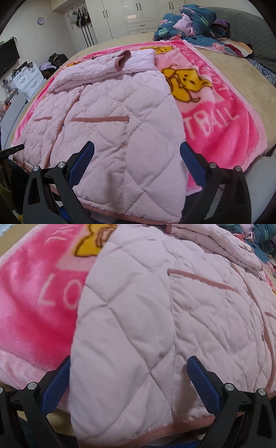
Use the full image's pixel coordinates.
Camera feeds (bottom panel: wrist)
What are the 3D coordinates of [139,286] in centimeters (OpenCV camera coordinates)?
(0.2, -4.8, 12.9)

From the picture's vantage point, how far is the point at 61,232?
196 millimetres

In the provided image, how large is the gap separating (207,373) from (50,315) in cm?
15.7

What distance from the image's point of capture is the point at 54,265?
0.509 ft

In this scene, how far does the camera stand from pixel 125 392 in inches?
3.58

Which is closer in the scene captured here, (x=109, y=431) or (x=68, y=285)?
(x=109, y=431)

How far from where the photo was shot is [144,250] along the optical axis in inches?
6.57

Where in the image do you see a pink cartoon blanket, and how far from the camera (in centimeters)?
(26,303), 12.0 centimeters

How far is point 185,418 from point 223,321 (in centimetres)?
11.4

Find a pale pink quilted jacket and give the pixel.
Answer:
(174,317)

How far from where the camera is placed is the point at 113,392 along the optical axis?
3.45 inches

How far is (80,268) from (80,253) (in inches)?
1.84

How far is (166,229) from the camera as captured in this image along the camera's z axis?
0.755 ft

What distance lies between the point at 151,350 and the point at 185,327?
45 mm

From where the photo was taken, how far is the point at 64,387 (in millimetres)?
86

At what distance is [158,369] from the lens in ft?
0.36

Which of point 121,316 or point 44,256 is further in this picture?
point 44,256

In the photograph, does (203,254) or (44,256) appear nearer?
(44,256)

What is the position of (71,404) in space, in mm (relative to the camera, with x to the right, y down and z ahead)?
(-48, 53, 83)
